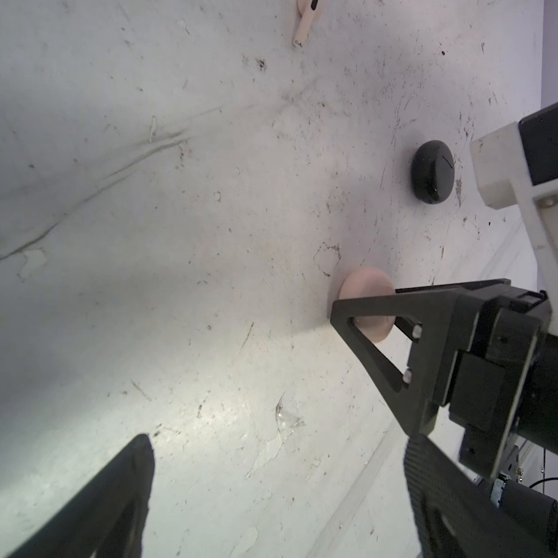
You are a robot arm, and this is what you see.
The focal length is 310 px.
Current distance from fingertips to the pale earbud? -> From the fingertips, the distance to the pale earbud comes to 202 mm.
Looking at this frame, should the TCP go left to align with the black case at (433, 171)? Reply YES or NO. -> NO
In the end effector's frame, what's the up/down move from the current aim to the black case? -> On the wrist cam picture, the black case is away from where the fingers aim, vertically, by 43 mm up.
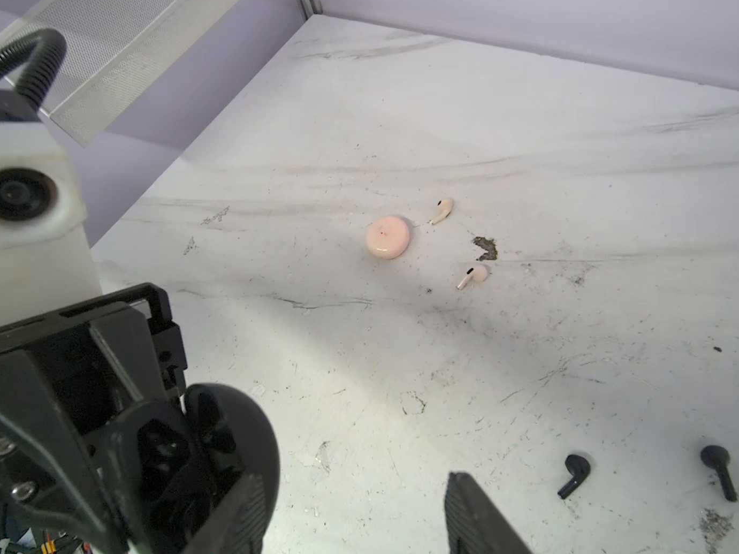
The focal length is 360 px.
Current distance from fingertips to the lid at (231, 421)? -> From the fingertips, the distance to the lid at (231, 421) comes to 40 mm.
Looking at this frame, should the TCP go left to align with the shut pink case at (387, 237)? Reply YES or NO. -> NO
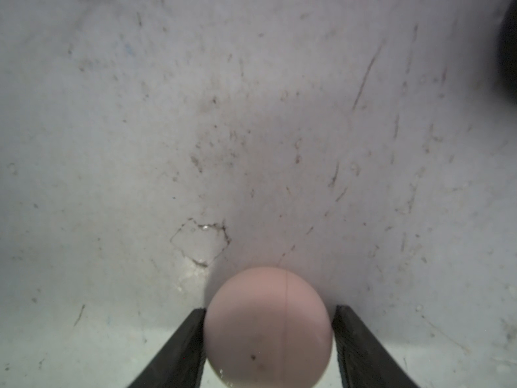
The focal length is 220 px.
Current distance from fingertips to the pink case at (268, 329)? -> From the fingertips, the distance to the pink case at (268, 329) comes to 21 mm.
